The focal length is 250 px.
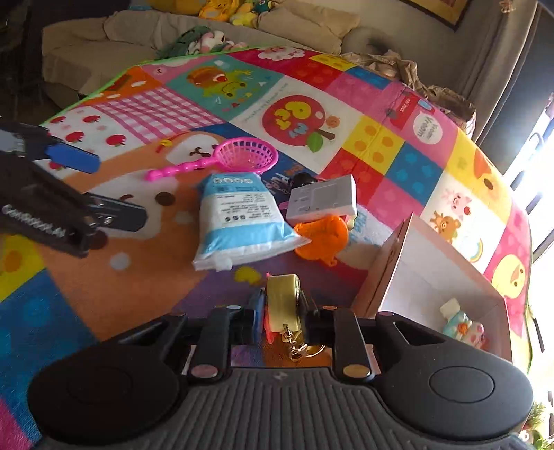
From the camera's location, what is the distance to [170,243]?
216 millimetres

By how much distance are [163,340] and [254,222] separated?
0.502 ft

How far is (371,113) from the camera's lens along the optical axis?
0.477m

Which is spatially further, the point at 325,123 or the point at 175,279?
the point at 325,123

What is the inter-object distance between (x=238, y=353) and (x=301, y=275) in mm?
104

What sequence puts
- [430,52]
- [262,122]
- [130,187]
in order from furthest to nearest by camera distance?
[430,52], [262,122], [130,187]

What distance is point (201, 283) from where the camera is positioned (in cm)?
20.1

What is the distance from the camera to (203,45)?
74.3 centimetres

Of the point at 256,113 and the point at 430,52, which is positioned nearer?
the point at 256,113

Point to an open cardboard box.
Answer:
(391, 263)

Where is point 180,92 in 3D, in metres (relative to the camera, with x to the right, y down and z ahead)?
(-0.217, -0.306, 0.467)

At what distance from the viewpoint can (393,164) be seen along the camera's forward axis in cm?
46.0

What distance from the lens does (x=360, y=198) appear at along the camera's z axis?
17.39 inches

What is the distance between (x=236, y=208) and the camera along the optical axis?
21.5cm

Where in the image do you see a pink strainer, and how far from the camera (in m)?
(242, 157), 0.341 m

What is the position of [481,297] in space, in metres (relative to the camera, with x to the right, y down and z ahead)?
(0.283, 0.090, 0.275)

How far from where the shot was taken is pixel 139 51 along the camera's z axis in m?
1.151

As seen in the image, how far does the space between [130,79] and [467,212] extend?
2.604ft

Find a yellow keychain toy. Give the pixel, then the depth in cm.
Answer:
(282, 301), 12.8 cm

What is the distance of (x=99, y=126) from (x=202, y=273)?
29.6 cm
